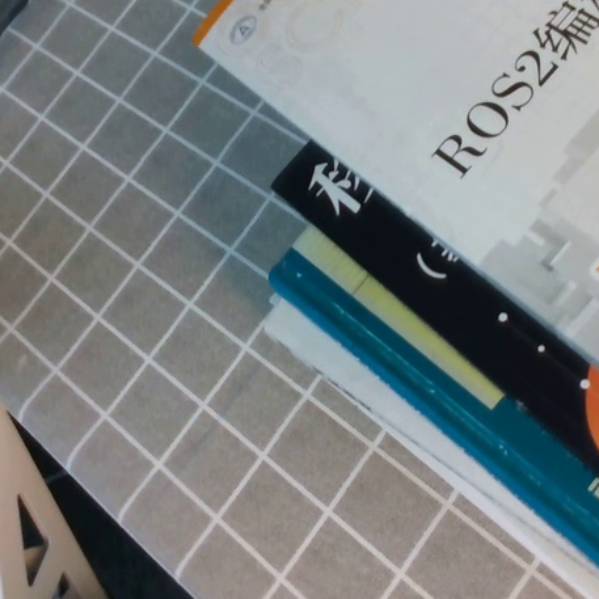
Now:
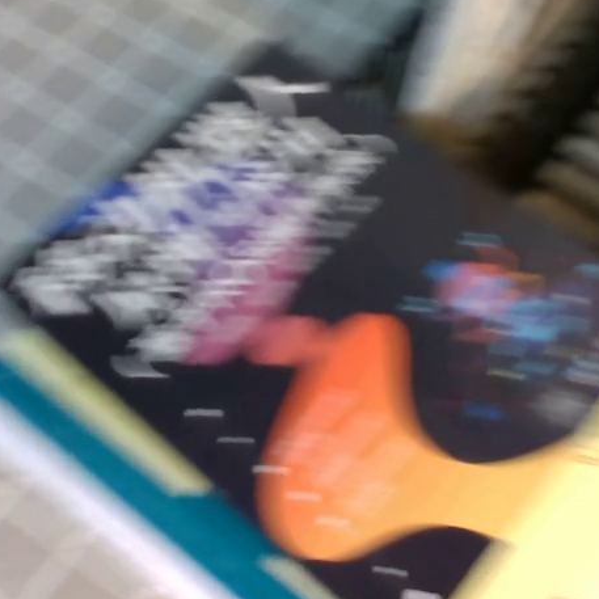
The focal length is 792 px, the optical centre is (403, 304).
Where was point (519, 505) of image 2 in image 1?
out of view
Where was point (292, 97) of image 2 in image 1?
out of view
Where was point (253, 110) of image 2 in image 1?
out of view
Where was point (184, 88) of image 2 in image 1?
out of view
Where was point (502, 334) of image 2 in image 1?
out of view
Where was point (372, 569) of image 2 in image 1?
out of view
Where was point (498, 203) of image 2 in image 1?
out of view
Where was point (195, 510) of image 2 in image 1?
[498, 423]
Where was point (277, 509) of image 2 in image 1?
[591, 429]
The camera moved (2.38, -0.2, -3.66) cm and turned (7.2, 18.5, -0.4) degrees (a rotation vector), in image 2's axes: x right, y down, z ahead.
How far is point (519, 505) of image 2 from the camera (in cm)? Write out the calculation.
Match in image 1: out of view, so can't triangulate
Estimated depth ≈ 30.0 cm
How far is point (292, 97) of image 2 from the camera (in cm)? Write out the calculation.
Match in image 1: out of view, so can't triangulate
Estimated depth ≈ 38.4 cm
